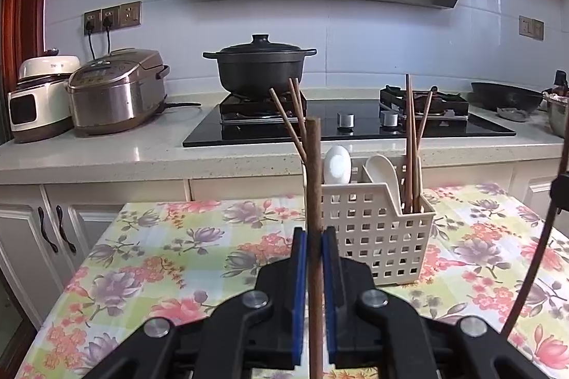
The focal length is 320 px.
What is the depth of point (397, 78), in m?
1.166
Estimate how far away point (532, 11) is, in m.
1.125
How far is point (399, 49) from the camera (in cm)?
112.9
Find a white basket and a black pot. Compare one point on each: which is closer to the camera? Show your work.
White basket: pixel (378, 237), depth ≈ 34.9 cm
Black pot: pixel (261, 67), depth ≈ 73.1 cm
Depths: 34.9 < 73.1
Answer: white basket
